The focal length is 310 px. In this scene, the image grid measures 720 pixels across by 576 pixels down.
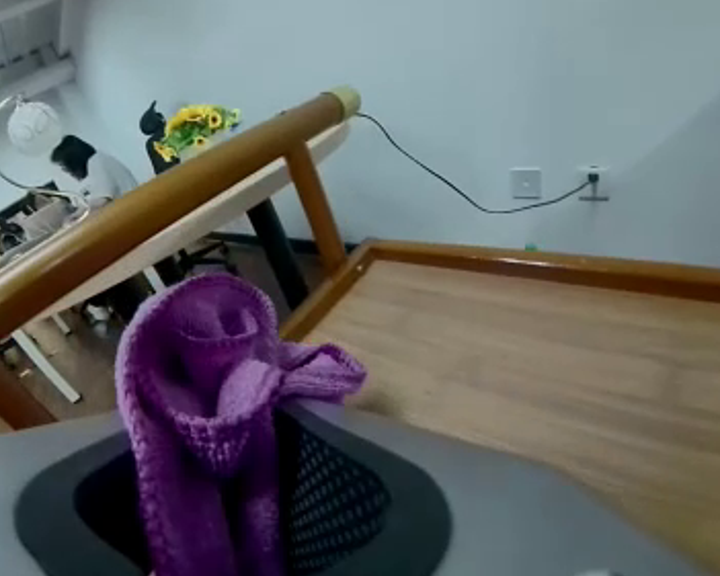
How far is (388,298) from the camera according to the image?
22.1 cm

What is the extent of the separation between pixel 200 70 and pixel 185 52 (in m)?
0.14

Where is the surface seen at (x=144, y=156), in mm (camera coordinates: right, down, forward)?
(-1854, -1181, 2123)

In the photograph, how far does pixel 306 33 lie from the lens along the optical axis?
2.853 feet

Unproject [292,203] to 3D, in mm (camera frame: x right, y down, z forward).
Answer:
(-328, -426, 1509)

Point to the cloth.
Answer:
(208, 427)

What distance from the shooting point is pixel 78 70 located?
5.804 feet

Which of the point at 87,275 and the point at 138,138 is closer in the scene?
the point at 87,275

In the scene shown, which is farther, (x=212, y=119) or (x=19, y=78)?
(x=19, y=78)

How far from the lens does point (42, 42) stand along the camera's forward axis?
1.52 meters

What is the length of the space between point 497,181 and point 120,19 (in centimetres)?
231.7

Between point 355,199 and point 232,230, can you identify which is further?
point 232,230

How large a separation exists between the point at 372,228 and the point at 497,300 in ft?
3.89

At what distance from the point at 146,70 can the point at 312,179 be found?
84.04 inches

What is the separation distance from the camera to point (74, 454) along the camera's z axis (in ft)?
0.16

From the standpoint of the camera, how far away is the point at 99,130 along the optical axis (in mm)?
2385

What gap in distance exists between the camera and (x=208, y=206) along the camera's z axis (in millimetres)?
277

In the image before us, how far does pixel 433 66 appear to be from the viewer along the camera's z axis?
794 mm
